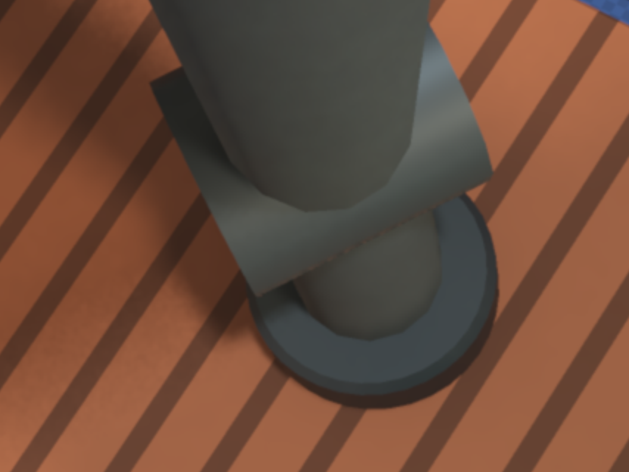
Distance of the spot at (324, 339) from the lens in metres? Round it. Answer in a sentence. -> The picture puts the spot at (324, 339) at a depth of 0.72 m.
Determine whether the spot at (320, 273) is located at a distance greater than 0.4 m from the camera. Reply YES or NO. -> YES
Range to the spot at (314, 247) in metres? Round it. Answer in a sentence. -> The depth of the spot at (314, 247) is 0.56 m.
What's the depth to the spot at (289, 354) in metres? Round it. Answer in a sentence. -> The camera depth at the spot at (289, 354) is 0.72 m.
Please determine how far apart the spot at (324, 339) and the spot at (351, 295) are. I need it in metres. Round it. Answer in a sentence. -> The direct distance between the spot at (324, 339) and the spot at (351, 295) works out to 0.07 m.
